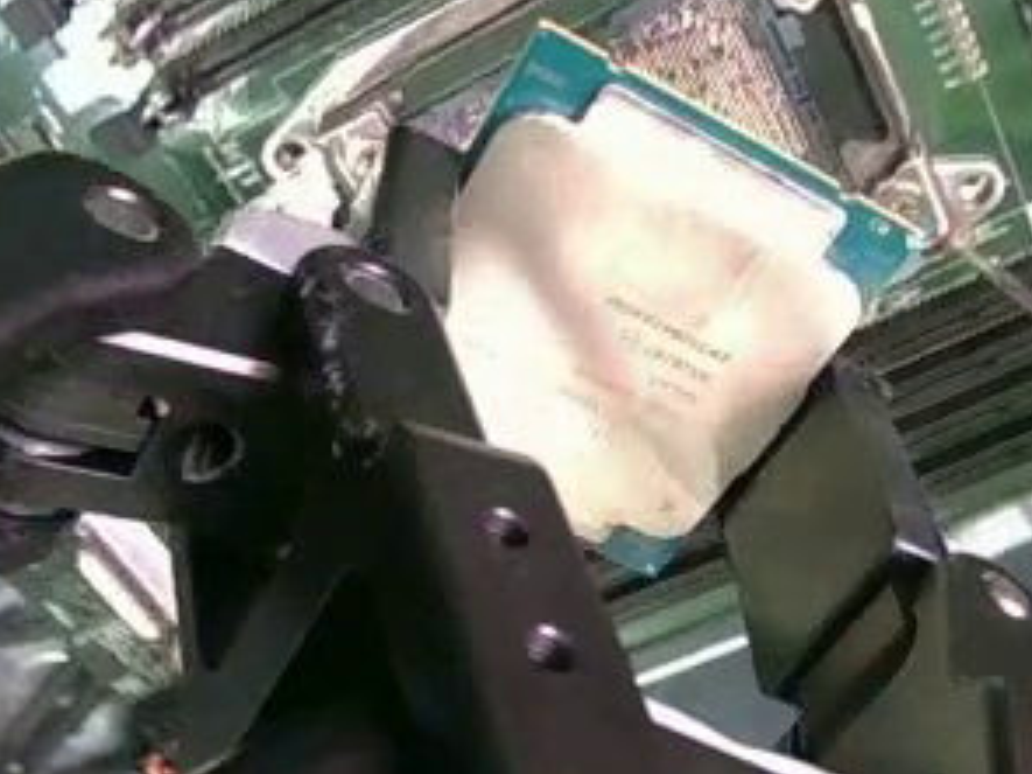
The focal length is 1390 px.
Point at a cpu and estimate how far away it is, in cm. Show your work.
Position in the image: (652, 337)
Edge pixels: (456, 213), (792, 408)
Apparent span = sqrt((792 - 456)^2 + (408 - 213)^2) = 388 px
Physical span ≈ 4.2 cm
Depth = focal length * physical span / apparent span = 1390 * 4.2 / 388 = 15.0 cm
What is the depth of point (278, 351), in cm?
11.0
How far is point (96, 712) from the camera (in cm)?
30.7
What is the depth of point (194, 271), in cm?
10.6
